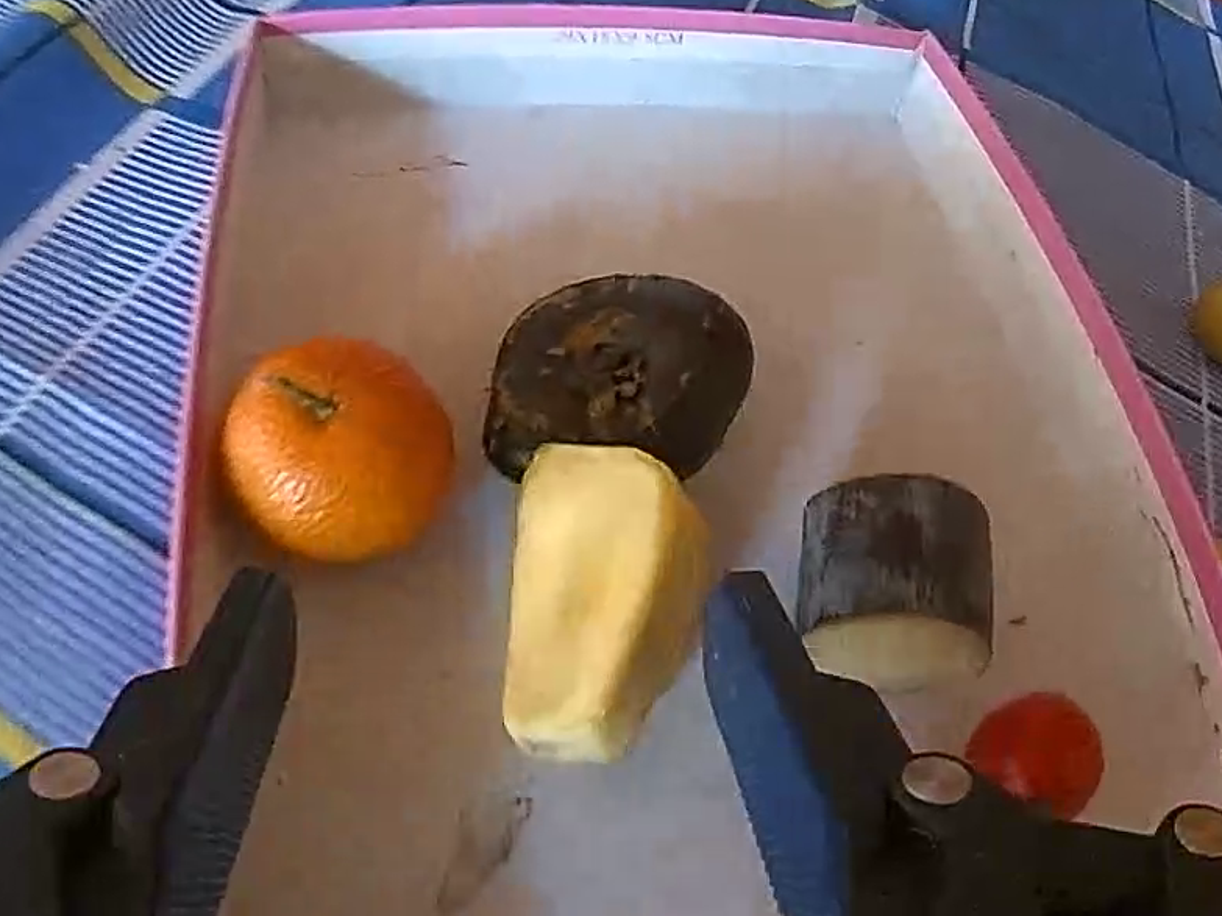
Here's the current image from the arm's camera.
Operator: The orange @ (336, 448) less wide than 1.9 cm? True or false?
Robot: false
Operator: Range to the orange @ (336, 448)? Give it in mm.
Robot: Roughly 149 mm from the viewpoint.
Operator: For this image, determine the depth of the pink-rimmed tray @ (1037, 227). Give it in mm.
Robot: Somewhere near 204 mm.
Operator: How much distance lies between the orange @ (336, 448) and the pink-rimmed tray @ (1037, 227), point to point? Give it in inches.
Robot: The distance is about 6.7 in.
